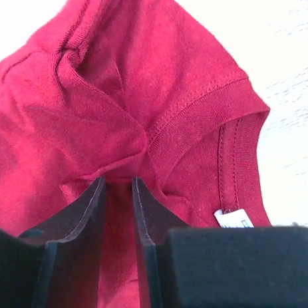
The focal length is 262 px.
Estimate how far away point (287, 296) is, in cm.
2.9
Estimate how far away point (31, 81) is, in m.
0.125
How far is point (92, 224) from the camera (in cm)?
10.2
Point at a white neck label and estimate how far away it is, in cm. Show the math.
Position in the image: (233, 218)
Edges: (216, 219), (249, 218)
Size in pixels = sqrt((249 - 216)^2 + (219 - 218)^2) = 33 px
True size ≈ 1.8 cm
Distance = focal length * true size / size in pixels = 262 * 1.8 / 33 = 14.3 cm
